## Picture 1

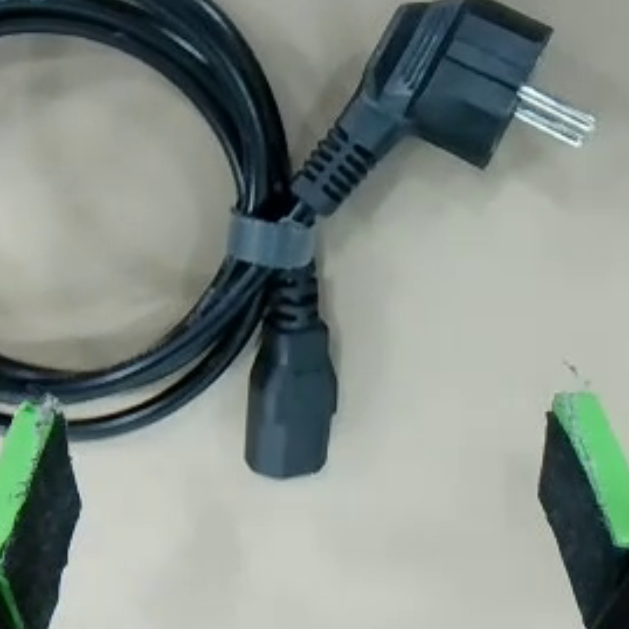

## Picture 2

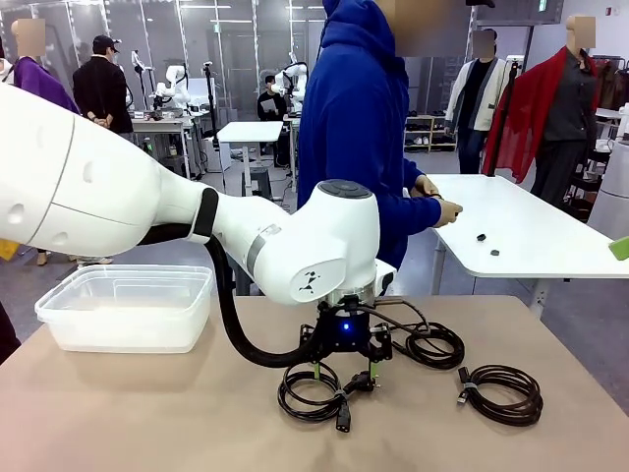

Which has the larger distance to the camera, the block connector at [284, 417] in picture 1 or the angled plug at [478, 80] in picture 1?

the block connector

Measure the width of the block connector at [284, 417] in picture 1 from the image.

2.1 cm

